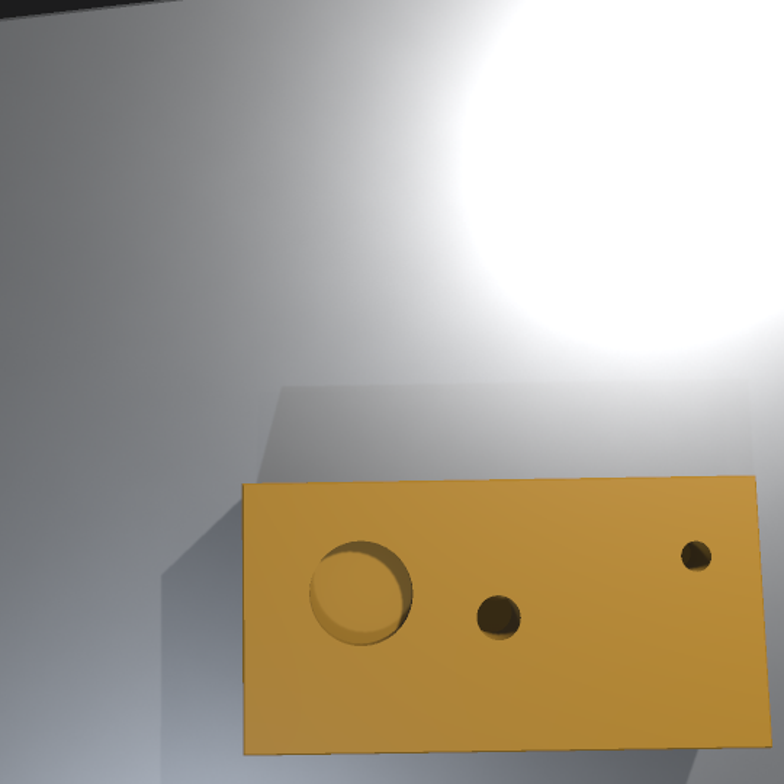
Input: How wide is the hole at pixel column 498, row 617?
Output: 11 millimeters.
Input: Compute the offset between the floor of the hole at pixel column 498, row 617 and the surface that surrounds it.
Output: 13 millimeters.
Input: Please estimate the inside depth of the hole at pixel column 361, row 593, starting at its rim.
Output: 4 millimeters.
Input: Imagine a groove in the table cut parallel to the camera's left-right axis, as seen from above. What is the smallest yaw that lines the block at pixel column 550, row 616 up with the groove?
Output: 1°.
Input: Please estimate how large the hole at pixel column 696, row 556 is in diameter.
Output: 8 millimeters.
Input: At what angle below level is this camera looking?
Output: 83°.
